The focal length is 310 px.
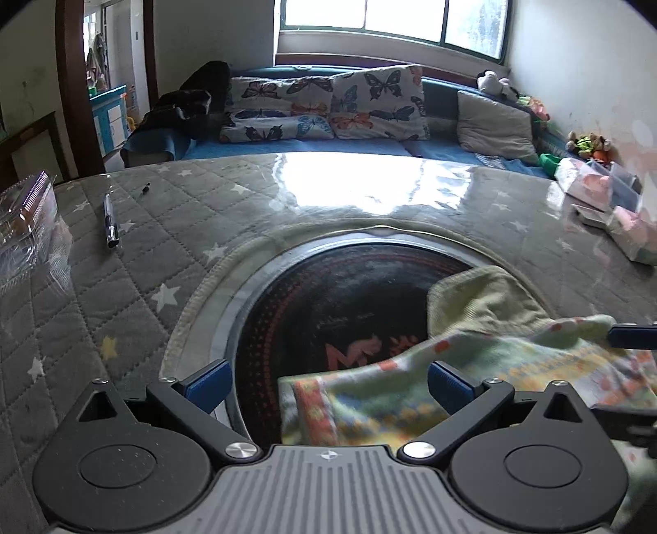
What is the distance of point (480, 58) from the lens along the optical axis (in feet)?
6.39

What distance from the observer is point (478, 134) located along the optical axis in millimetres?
1602

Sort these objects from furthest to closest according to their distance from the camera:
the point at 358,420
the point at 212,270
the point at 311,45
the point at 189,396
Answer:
the point at 311,45 > the point at 212,270 > the point at 358,420 > the point at 189,396

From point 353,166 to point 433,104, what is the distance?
1.69 metres

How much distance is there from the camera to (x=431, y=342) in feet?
0.56

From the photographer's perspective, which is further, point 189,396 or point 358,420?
point 358,420

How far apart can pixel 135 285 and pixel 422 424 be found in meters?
0.23

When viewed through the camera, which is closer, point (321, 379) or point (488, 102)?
point (321, 379)

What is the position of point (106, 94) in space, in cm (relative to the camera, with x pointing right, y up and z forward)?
(-219.1, 189.6, 191.1)

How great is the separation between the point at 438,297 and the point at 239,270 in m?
0.15

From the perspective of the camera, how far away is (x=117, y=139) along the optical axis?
7.958ft

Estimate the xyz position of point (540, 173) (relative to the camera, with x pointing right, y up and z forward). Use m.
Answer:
(1.263, 0.696, 1.427)

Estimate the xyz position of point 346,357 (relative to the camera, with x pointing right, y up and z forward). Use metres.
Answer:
(0.010, -0.043, 0.189)

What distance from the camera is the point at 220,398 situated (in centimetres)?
11.5

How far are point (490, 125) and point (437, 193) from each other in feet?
5.89

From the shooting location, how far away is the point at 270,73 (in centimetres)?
144.6

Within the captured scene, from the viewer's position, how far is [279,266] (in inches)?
9.55

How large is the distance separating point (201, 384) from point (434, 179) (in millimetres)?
394

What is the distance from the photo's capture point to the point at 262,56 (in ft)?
4.75

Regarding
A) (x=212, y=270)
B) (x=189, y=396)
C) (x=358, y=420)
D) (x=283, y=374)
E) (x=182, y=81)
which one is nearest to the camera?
(x=189, y=396)

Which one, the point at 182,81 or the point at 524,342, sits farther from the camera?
the point at 182,81

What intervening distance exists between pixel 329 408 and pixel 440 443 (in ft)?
0.28

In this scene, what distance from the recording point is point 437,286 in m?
0.22
